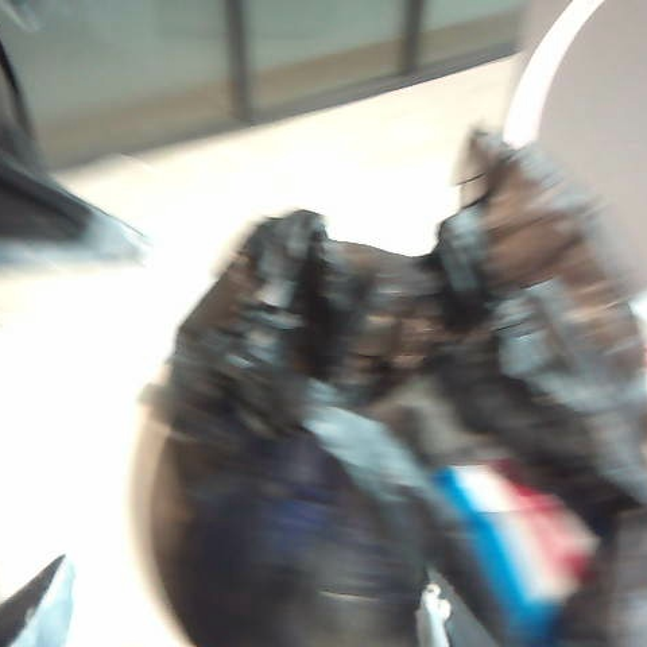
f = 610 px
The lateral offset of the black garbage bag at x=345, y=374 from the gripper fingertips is 2.3 centimetres right.
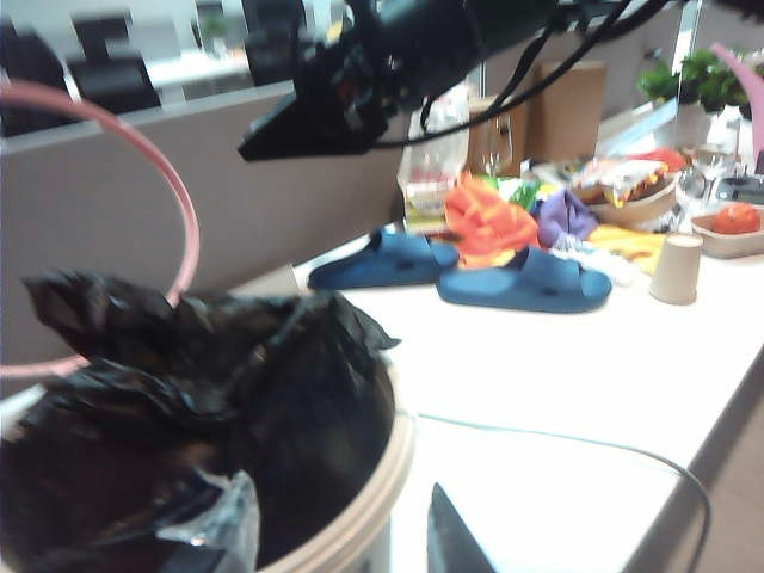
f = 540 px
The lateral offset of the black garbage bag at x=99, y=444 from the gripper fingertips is 11.9 centimetres left.
